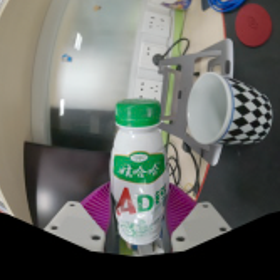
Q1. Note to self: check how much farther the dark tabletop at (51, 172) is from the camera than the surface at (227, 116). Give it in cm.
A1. 27 cm

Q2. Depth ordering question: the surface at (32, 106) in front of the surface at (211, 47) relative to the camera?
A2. no

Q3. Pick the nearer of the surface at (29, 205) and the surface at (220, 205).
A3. the surface at (220, 205)

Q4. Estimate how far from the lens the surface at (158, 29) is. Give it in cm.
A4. 35 cm

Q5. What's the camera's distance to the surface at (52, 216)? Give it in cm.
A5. 38 cm

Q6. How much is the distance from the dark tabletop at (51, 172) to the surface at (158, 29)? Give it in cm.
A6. 55 cm

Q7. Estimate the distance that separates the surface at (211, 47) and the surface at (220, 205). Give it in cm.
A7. 30 cm

